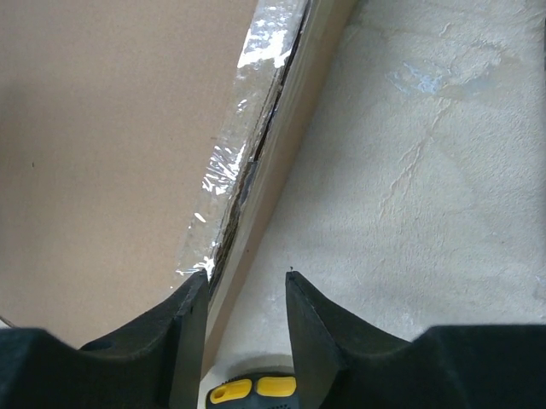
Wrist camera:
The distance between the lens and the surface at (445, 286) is 7.3 inches.
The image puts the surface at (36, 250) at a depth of 7.5 inches.
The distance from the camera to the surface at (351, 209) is 7.7 inches.
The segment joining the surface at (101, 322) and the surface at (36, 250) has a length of 2.1 inches.
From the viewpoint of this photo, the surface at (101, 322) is 7.2 inches away.
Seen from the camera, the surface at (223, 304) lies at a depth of 7.5 inches.
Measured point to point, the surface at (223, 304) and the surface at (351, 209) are 3.3 inches apart.
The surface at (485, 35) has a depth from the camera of 6.6 inches.
